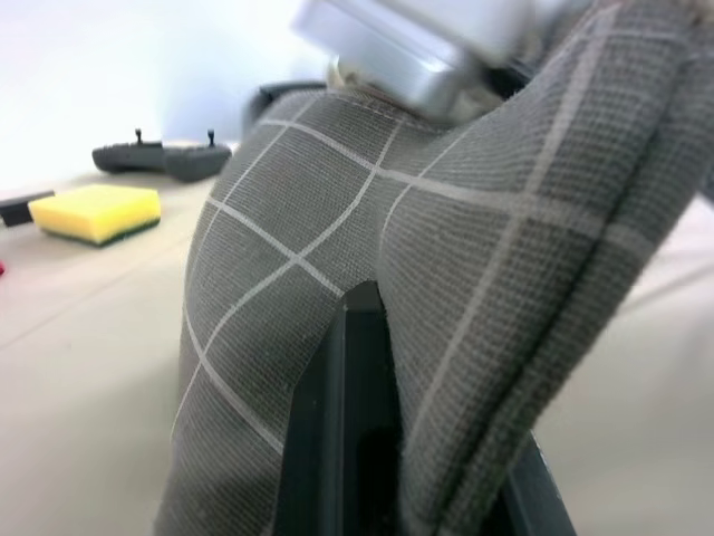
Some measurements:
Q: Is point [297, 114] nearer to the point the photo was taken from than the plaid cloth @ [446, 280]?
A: No.
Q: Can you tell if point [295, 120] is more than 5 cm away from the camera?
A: Yes.
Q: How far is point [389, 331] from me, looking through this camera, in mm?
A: ~68 mm.
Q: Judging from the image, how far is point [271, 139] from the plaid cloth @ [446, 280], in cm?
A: ~8.2 cm.
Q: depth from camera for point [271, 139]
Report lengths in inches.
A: ~4.9 in.
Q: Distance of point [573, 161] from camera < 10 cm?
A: Yes.
